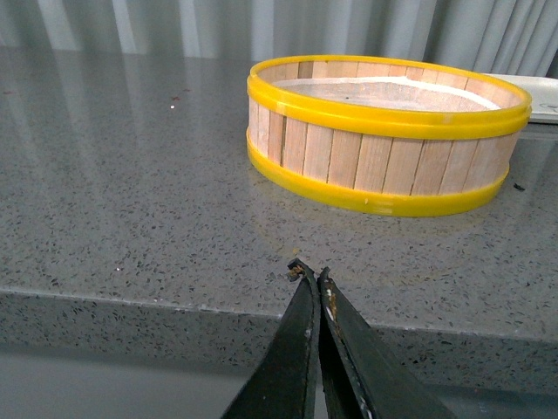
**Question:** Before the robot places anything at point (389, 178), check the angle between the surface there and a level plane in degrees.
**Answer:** 90°

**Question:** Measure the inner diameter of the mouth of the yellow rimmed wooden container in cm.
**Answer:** 21.3 centimetres

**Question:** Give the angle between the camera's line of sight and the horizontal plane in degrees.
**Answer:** 31°

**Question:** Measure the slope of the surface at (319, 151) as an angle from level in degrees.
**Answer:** 87°

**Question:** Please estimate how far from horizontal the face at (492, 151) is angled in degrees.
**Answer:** 90°

